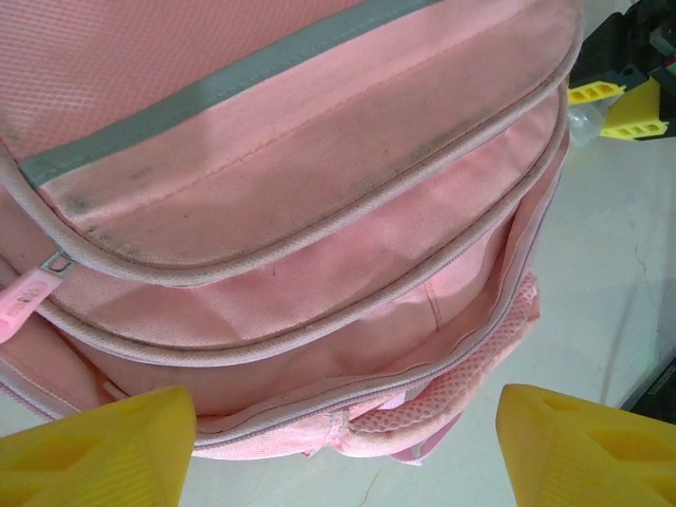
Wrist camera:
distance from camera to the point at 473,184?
around 16.2 cm
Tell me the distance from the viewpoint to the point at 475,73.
around 14.9 cm
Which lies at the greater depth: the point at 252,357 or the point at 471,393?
the point at 471,393
